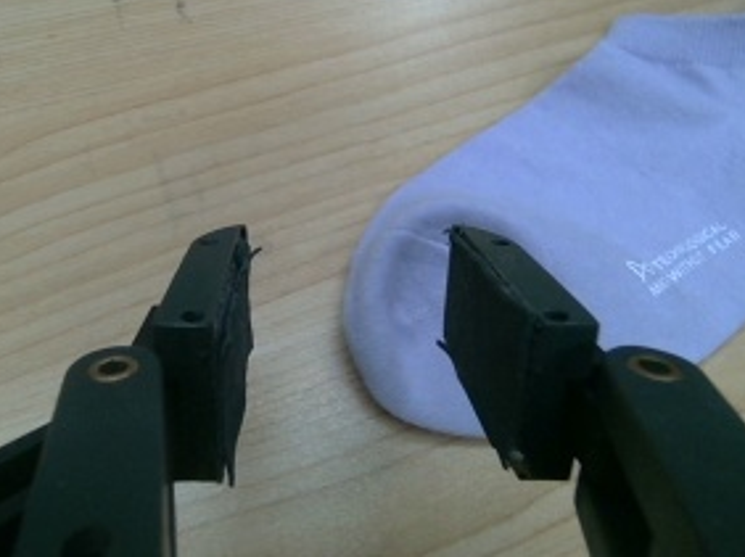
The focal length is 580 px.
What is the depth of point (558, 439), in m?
0.075
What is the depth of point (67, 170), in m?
0.166
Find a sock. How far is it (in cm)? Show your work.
Location: (661, 178)
Opposite edges: (523, 107), (709, 350)
Size in the image = √((709 - 523)² + (350 - 107)²) = 306 px
Physical size ≈ 8.3 cm
Depth = focal length · physical size / size in the image = 580 · 8.3 / 306 = 15.7 cm
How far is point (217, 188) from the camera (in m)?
0.164
